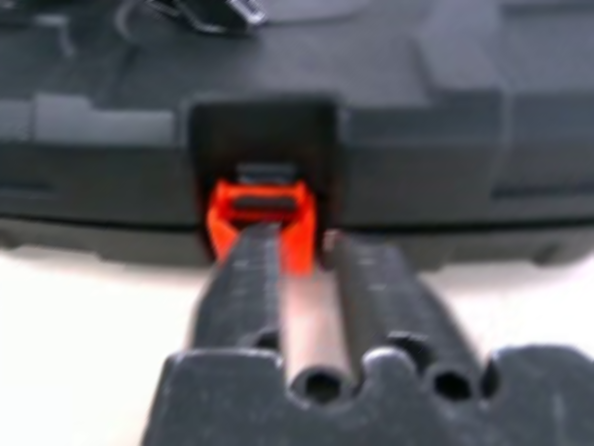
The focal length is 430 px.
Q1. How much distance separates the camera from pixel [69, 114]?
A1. 10.2 centimeters

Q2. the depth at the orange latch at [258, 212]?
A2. 11.5 centimeters

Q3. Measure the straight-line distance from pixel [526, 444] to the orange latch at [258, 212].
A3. 8.2 centimeters

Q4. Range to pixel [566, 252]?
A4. 13.8 centimeters

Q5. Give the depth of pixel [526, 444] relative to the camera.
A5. 4.5 centimeters

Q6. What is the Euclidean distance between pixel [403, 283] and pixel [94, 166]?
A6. 7.9 centimeters

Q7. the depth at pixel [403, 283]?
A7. 7.9 centimeters

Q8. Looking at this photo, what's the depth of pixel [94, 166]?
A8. 10.5 centimeters

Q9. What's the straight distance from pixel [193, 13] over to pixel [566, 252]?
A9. 13.7 centimeters

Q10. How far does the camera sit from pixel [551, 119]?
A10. 10.5 centimeters

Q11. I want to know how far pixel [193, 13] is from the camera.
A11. 12.7 centimeters

